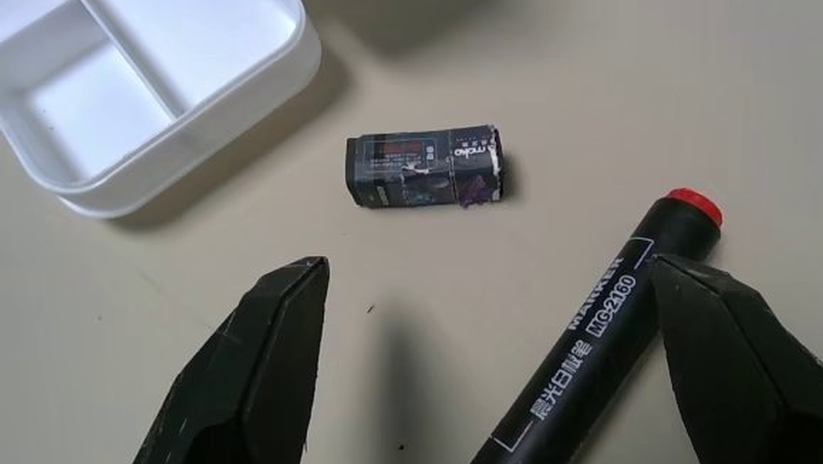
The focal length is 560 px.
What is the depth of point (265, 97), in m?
0.16
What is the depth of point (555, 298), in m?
0.15
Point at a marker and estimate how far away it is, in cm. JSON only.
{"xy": [529, 450], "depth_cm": 12.3}
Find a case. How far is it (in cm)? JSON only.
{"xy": [152, 32], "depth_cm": 18.0}
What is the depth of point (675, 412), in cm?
13.4
